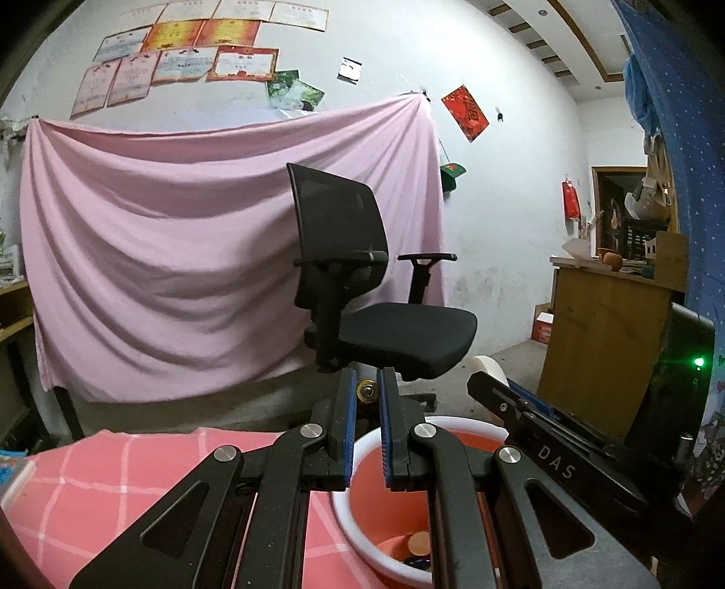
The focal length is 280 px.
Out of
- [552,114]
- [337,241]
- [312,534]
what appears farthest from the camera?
[552,114]

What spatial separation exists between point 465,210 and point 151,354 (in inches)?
63.43

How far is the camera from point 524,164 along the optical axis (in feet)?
5.447

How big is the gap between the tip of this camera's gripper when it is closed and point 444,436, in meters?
0.063

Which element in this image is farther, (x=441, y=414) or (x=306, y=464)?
(x=441, y=414)

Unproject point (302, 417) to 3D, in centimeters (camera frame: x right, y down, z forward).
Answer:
(-26.5, 48.1, 112.0)

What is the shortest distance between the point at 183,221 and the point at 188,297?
26.1 centimetres

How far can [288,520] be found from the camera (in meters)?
0.043

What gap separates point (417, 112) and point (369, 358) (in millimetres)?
1190

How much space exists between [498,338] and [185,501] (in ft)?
6.591

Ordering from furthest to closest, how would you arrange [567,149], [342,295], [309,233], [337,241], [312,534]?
[567,149], [337,241], [309,233], [342,295], [312,534]

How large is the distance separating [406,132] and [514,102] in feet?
4.597

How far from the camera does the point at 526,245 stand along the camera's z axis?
178.0 cm

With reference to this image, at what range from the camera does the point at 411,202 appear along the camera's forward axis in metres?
1.163

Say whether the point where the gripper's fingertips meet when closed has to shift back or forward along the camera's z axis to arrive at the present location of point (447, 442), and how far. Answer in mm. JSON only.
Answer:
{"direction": "back", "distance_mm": 61}

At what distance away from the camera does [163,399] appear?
29.96 inches

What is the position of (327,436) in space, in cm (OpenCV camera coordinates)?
(-1.1, 3.9, 7.7)

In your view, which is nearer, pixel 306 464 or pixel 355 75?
pixel 306 464

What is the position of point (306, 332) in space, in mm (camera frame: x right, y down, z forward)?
(-162, 75, 769)

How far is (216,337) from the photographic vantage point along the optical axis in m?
0.871

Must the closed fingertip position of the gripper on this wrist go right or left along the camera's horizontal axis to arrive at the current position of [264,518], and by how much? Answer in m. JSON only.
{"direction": "left", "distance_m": 0.021}

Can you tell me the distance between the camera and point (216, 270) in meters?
0.822

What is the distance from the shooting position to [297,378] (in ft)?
3.686

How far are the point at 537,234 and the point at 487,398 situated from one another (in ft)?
7.324

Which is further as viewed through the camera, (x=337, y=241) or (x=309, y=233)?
(x=337, y=241)

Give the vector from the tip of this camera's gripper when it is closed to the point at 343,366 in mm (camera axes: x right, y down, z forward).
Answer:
(-51, 114, 547)

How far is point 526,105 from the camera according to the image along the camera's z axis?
163.4cm
